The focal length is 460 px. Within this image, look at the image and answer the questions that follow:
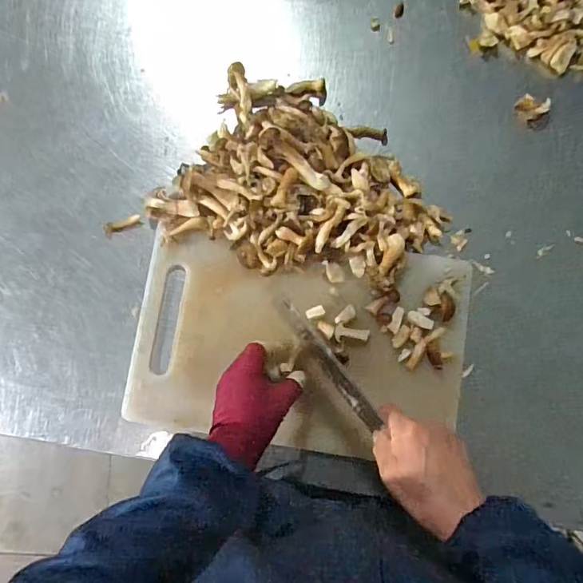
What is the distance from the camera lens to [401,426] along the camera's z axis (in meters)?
0.396

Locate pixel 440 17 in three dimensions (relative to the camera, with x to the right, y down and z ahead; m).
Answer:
(0.192, -0.354, 0.592)

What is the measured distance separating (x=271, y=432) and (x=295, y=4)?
543 mm

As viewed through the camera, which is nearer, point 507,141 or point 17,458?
point 507,141

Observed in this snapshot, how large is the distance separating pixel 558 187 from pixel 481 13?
0.244m

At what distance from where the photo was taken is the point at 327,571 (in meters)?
0.327

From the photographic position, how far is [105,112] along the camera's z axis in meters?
0.595

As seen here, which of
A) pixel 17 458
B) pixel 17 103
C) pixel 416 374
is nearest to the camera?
pixel 416 374

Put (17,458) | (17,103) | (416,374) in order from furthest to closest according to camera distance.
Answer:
(17,458), (17,103), (416,374)

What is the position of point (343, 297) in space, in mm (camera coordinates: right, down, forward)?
(63, 7, 549)

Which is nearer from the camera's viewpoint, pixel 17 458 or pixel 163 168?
pixel 163 168

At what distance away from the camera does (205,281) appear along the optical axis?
55.6cm

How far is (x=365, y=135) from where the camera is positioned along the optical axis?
0.577 metres

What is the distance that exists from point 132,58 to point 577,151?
1.899 feet

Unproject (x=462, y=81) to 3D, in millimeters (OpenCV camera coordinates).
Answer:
(219, -269, 587)

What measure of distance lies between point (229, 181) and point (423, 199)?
240 mm

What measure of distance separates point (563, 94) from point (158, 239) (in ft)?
1.752

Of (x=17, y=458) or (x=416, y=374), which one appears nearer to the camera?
(x=416, y=374)

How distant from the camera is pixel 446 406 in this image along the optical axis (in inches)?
20.88

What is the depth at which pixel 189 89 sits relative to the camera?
60.5 centimetres

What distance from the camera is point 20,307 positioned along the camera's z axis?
57.3 centimetres

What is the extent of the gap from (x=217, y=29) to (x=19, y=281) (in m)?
0.418

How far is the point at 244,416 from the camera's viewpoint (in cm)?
45.2
